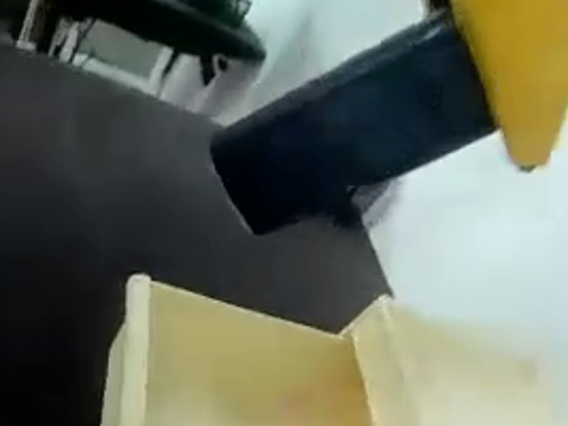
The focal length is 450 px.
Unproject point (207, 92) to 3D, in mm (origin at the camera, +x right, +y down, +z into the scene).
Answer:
(-238, -399, 1438)

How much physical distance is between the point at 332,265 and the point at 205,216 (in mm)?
173

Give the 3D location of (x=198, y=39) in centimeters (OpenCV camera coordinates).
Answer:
(-21.4, -49.4, 119.5)

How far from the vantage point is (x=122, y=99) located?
1.755 ft

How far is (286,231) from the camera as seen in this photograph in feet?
1.72

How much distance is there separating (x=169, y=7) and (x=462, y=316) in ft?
3.39

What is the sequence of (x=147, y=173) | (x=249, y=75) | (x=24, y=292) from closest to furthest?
(x=24, y=292) < (x=147, y=173) < (x=249, y=75)

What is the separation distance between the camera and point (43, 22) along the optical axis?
101.2 centimetres

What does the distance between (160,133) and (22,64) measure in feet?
0.65

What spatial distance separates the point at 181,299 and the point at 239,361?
44 mm

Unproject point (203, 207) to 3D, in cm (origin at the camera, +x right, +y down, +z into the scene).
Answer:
(-8.3, -0.6, 45.7)

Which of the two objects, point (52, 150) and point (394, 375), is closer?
point (394, 375)

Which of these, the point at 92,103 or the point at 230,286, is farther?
the point at 92,103

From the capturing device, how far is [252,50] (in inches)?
48.44

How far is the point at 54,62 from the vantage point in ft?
1.68

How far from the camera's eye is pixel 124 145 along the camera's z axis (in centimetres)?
45.5

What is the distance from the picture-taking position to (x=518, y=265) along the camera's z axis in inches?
17.19

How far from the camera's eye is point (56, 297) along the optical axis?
269mm

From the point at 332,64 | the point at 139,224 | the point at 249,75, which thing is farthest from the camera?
the point at 249,75

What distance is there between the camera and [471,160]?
1.772ft

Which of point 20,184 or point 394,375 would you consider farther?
point 20,184

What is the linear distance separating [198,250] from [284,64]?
83.9 cm

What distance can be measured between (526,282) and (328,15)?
789 mm
